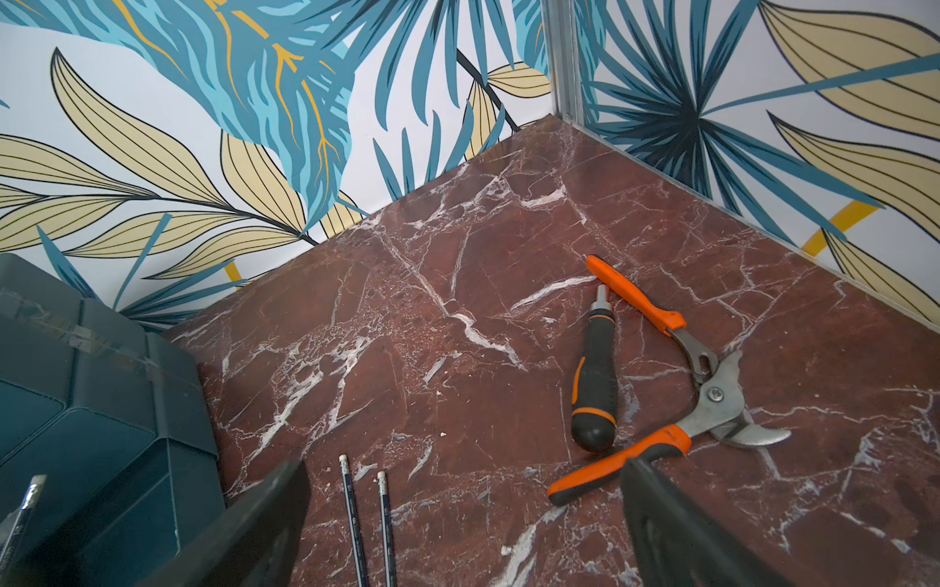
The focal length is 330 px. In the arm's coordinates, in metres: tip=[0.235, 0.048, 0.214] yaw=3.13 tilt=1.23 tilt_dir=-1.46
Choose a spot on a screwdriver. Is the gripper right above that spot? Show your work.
Screwdriver: pixel (594, 386)
Spot straight below the gripper: (559, 562)
Offset right in the picture ≈ 0.052 m
Offset up in the picture ≈ 0.100 m
Picture right, in the arm's axes = (cos(yaw), sin(yaw)) = (cos(3.13), sin(3.13)) = (-1.000, 0.012)
Picture up, in the arm's axes = (-sin(yaw), cos(yaw)) = (-0.012, -1.000)
Move = offset right × picture right + offset up × picture up = 0.052 × (-1.000, 0.012) + 0.100 × (-0.012, -1.000) = (-0.053, -0.099) m
Goal = tip + move = (0.235, 0.048) + (-0.053, -0.099) = (0.182, -0.051) m
Length of the move = √((-0.053)² + (-0.099)²) = 0.112 m
Lined up (within 0.02 m)? 0.112 ≥ 0.02, so no
